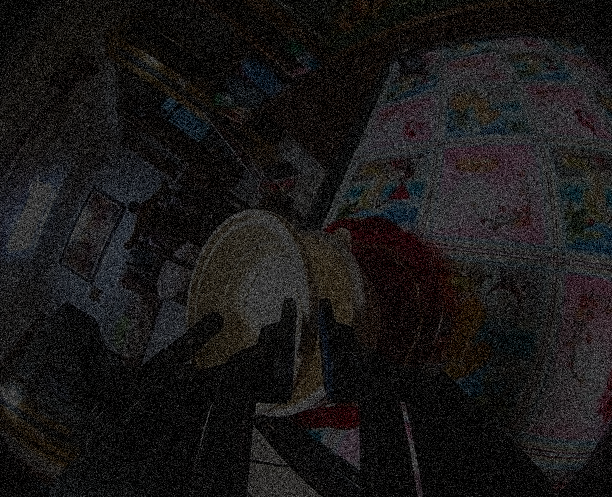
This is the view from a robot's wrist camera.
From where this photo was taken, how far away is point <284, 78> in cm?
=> 127.4 centimeters
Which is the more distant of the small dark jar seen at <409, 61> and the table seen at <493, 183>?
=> the small dark jar
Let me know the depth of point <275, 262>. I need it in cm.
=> 18.3 centimeters
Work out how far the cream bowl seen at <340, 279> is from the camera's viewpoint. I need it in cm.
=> 15.0 centimeters
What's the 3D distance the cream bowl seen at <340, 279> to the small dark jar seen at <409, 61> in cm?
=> 49.5 centimeters
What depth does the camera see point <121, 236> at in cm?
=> 342.4 centimeters
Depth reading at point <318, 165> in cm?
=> 185.2 centimeters
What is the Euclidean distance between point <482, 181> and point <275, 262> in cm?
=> 22.3 centimeters
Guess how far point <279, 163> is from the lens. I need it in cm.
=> 210.5 centimeters
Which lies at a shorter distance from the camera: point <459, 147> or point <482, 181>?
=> point <482, 181>
